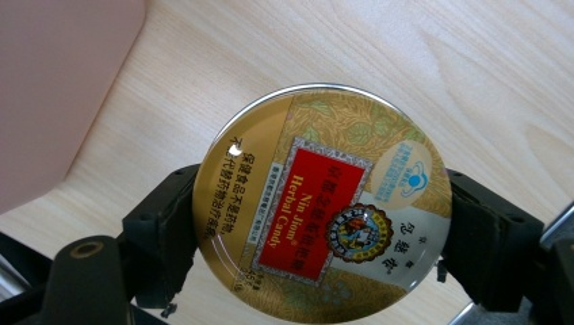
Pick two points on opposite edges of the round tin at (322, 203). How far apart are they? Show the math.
Actual span ≈ 6.2 cm
Edge pixels: (192, 203), (450, 203)
Span in pixels = 450 - 192 = 258 px
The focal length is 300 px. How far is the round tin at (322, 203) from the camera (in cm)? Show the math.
Distance from the camera = focal length × actual span / span in pixels = 300 × 6.2 / 258 = 7.2 cm
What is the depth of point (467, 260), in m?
0.070
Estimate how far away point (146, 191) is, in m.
0.191
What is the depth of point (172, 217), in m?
0.066
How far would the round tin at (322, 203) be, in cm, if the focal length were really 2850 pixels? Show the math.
Distance from the camera = focal length × actual span / span in pixels = 2850 × 6.2 / 258 = 68.5 cm
